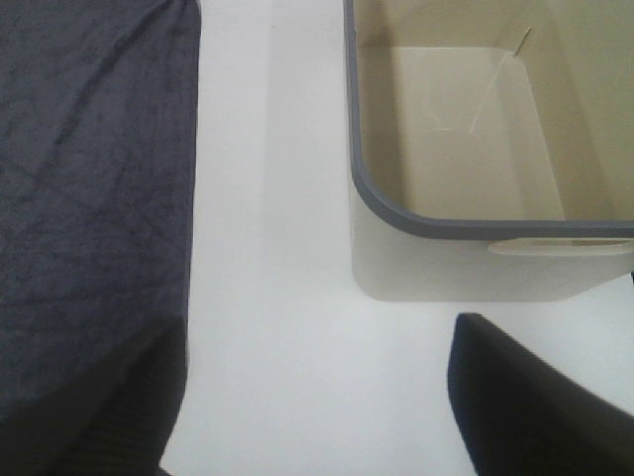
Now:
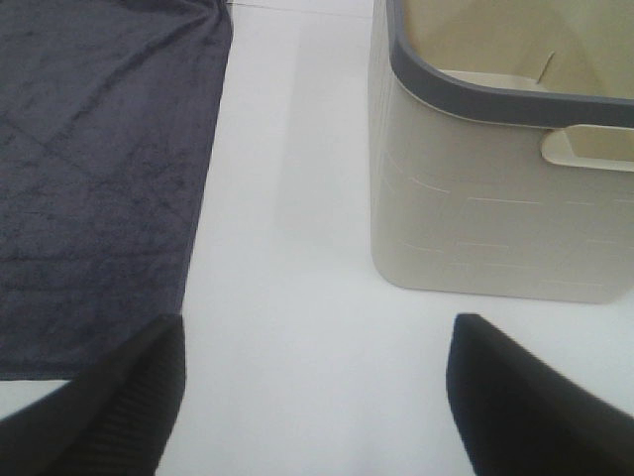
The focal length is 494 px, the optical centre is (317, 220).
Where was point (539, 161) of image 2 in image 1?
[487, 252]
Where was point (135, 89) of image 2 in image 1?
[111, 100]
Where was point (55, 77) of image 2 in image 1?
[30, 93]
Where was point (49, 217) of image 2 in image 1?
[54, 256]
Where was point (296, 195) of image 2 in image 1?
[280, 212]
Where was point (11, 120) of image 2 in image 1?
out of view
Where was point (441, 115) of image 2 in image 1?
[397, 227]
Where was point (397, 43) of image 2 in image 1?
[355, 162]
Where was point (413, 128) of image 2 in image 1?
[375, 224]
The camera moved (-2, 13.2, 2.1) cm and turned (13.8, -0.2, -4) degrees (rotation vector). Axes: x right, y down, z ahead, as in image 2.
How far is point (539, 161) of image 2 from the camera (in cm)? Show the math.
Match in image 1: (487, 252)
Lens distortion: small
With the camera's turn undone = (487, 252) rotated by (-13.8, 0.2, 4) degrees = (490, 389)
Parallax in y = 389 - 161 = 228 px
Pixels from centre = 389 - 220 = 169 px
Depth = (focal length · move down - pixels from centre · move ahead) / parallax = (494 · 13.2 - 169 · 2.1) / 228 = (6520.8 - 354.9) / 228 = 6165.9 / 228 = 27.0 cm
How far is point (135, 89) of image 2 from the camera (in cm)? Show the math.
Match in image 1: (111, 100)
Lens distortion: small
With the camera's turn undone = (111, 100) rotated by (-13.8, 0.2, 4) degrees = (124, 208)
Parallax in y = 208 - 89 = 119 px
Pixels from centre = 208 - 220 = -12 px
Depth = (focal length · move down - pixels from centre · move ahead) / parallax = (494 · 13.2 - (-12) · 2.1) / 119 = (6520.8 - (-25.2)) / 119 = 6546 / 119 = 55.0 cm
